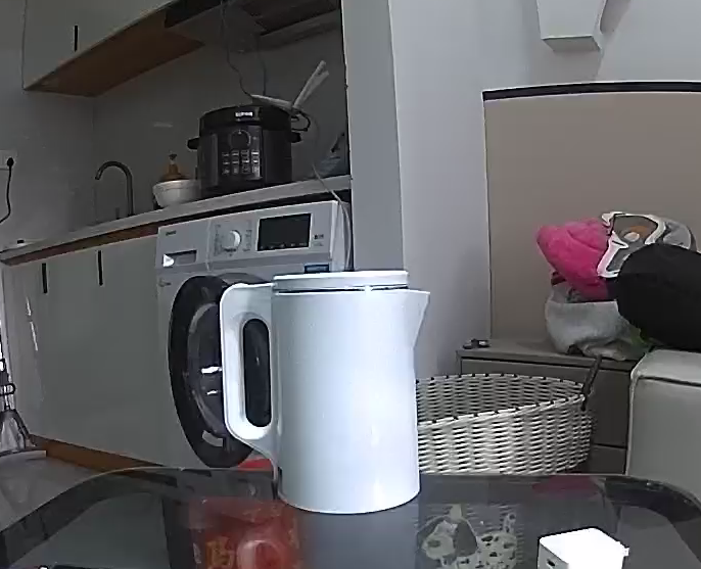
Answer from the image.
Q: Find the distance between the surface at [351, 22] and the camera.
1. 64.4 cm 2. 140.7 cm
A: 2.
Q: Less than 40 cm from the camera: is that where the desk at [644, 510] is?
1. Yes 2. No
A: 2.
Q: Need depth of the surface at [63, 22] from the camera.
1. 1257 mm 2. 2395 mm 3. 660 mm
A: 2.
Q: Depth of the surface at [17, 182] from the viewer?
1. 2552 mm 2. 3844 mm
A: 1.
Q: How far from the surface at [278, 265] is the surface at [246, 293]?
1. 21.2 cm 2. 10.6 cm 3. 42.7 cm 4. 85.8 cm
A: 4.
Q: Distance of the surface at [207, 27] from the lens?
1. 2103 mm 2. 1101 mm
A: 1.
